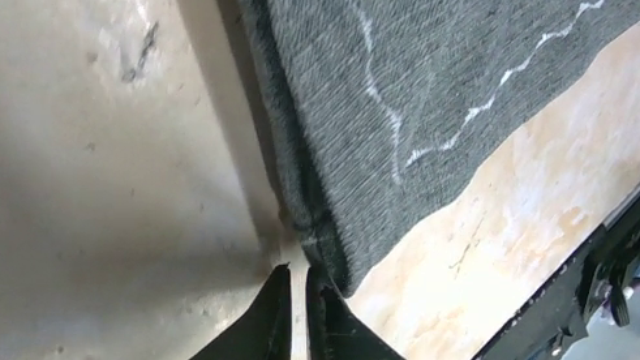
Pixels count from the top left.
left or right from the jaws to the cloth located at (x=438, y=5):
right
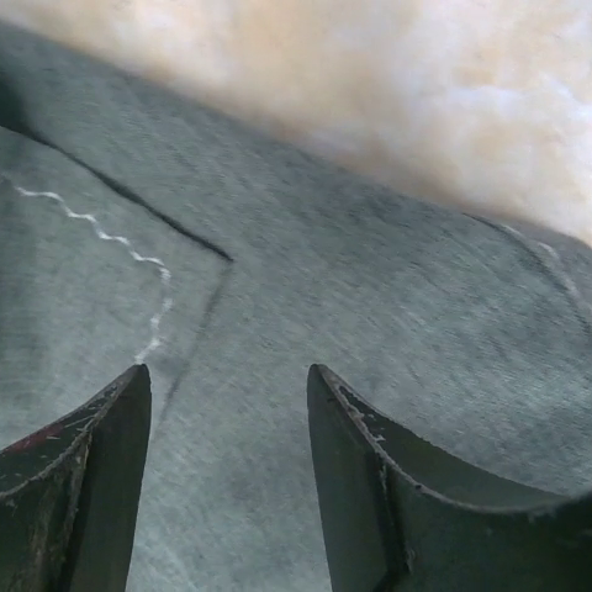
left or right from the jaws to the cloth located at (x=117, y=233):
left
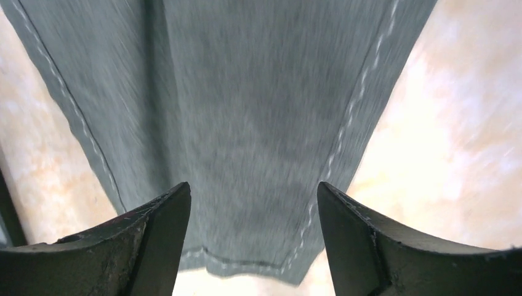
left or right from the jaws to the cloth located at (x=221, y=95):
left
